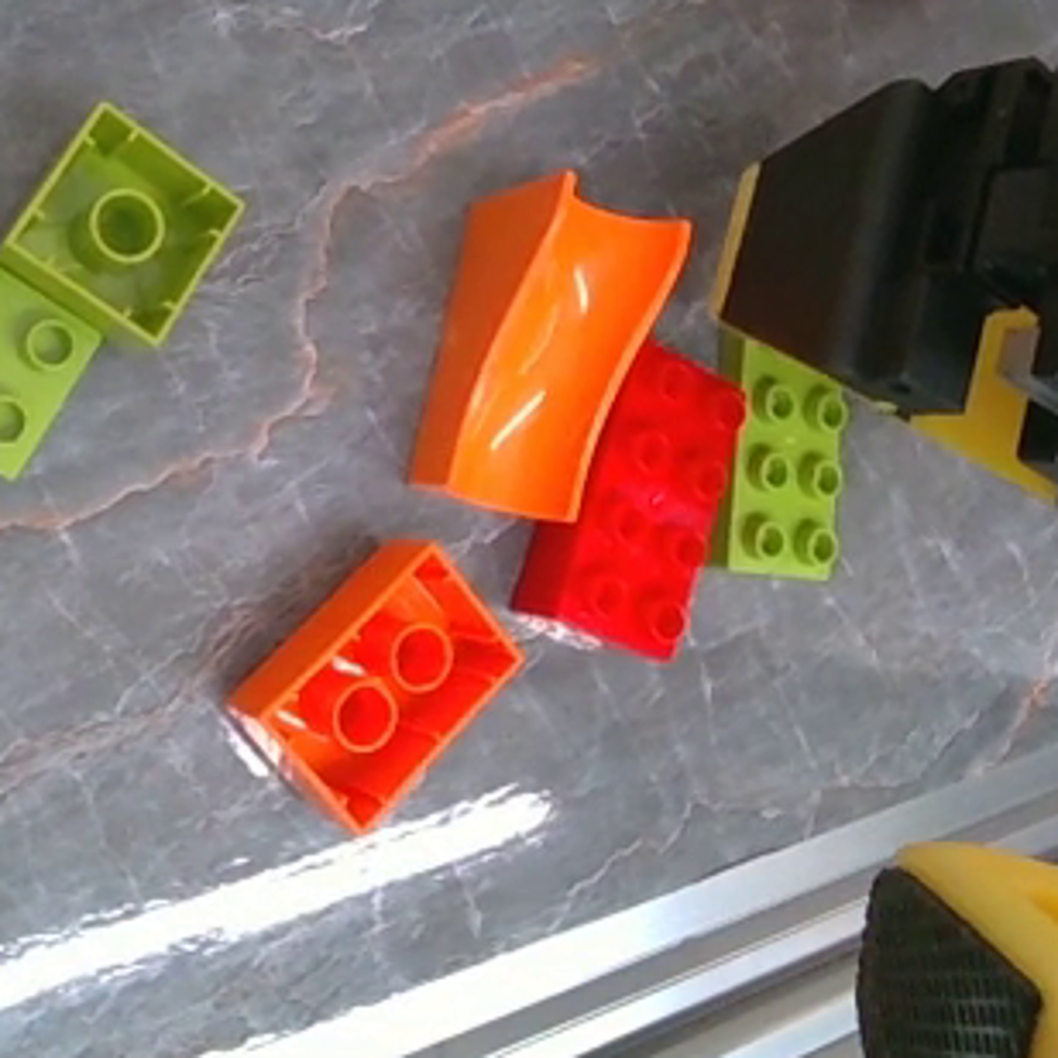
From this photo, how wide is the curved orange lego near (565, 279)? roughly 0.04 metres
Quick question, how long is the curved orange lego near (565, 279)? roughly 0.06 metres
